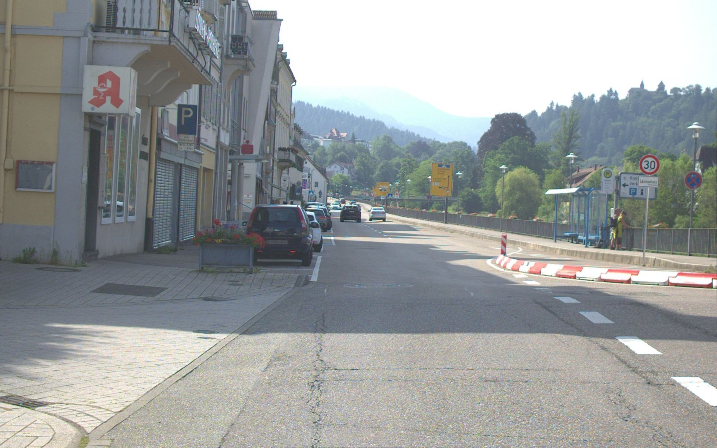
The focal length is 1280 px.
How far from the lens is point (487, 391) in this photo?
388 inches

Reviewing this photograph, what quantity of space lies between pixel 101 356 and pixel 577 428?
504 centimetres

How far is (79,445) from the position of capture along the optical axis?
765 cm

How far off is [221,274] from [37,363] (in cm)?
1078

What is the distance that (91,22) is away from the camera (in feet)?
72.6

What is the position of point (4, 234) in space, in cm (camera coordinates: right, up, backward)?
(-613, -26, -2230)

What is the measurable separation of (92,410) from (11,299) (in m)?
7.80

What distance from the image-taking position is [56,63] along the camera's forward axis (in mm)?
22225

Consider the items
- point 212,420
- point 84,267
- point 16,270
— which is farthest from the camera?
point 84,267

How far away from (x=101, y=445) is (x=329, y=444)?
1.41 m

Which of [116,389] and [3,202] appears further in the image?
[3,202]

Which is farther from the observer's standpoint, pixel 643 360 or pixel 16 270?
pixel 16 270

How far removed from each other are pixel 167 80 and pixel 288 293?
9.25m

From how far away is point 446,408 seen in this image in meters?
9.09

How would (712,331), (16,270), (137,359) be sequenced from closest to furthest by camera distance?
(137,359), (712,331), (16,270)

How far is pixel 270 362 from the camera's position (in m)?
11.5

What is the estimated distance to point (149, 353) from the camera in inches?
477

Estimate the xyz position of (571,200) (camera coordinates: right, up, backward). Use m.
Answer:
(10.39, 0.92, -61.63)

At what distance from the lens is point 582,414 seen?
8894mm

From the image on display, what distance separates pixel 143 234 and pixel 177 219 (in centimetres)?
518

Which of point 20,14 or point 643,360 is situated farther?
point 20,14

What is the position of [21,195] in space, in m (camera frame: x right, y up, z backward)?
(-5.83, 0.41, -22.28)

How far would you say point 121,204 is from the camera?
83.4 feet
